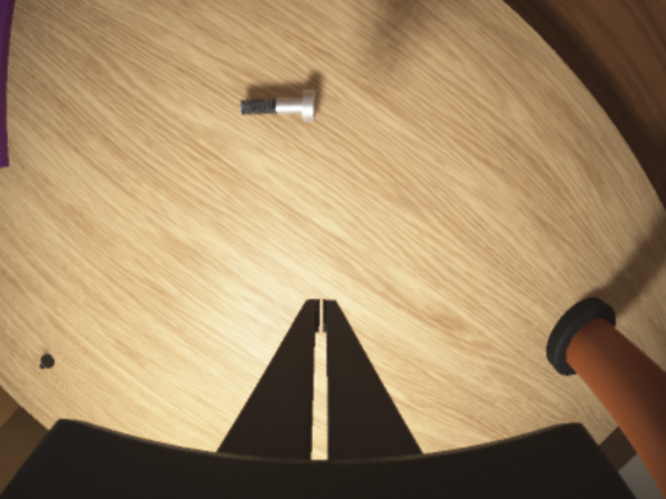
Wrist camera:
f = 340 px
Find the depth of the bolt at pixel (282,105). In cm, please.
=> The camera is 21.3 cm from the bolt at pixel (282,105).
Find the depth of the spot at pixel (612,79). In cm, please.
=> The camera is 31.7 cm from the spot at pixel (612,79).
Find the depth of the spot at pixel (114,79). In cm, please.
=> The camera is 21.6 cm from the spot at pixel (114,79).
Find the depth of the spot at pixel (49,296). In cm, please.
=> The camera is 28.6 cm from the spot at pixel (49,296).
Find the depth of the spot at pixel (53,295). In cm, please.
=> The camera is 28.5 cm from the spot at pixel (53,295).
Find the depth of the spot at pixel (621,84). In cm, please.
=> The camera is 30.9 cm from the spot at pixel (621,84).
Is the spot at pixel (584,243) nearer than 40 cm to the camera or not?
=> Yes
